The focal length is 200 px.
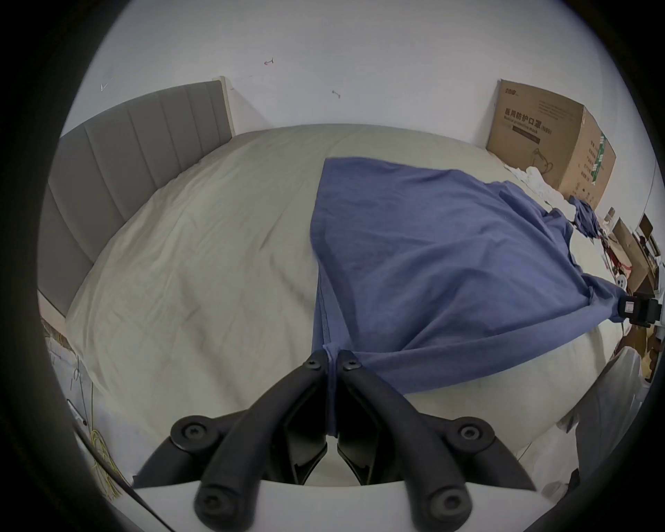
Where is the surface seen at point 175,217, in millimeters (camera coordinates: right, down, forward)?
(-320, -99, 305)

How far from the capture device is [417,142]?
61.6 cm

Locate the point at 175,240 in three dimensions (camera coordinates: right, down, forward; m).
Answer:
(-0.261, -0.043, 0.256)

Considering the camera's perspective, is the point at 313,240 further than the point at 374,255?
Yes

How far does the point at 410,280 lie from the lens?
193 millimetres

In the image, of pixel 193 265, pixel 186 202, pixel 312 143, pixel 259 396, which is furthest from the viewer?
pixel 312 143

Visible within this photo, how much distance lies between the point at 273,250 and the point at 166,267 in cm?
16.9

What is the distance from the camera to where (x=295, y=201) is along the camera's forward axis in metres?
0.308

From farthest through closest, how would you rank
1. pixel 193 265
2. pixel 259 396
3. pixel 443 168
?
pixel 443 168
pixel 193 265
pixel 259 396

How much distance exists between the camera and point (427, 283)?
0.186 metres

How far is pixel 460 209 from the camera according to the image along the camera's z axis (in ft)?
0.923

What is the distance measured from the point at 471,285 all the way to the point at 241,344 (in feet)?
0.790

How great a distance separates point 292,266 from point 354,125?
3.061 ft

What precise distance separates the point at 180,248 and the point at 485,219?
49.9 cm

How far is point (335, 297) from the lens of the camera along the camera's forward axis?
0.608 ft

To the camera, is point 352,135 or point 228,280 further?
point 352,135

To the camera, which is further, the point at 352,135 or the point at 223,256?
the point at 352,135

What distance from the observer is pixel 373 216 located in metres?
0.268

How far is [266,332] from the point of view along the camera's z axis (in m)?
0.164

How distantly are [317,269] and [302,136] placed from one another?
679 millimetres

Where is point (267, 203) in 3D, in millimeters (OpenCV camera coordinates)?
(-110, -108, 309)

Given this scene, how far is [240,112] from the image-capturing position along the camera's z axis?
79.7 centimetres

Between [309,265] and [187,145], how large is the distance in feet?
2.603
